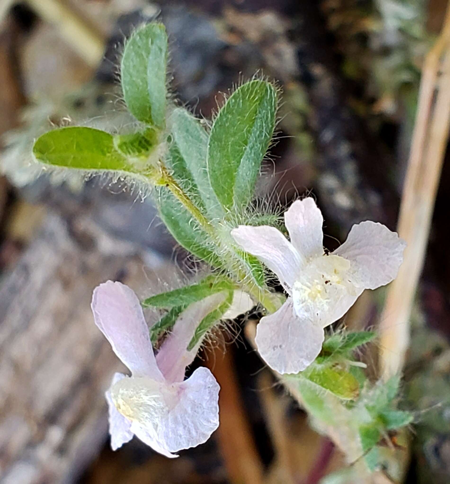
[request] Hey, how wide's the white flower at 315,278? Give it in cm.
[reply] 1 cm
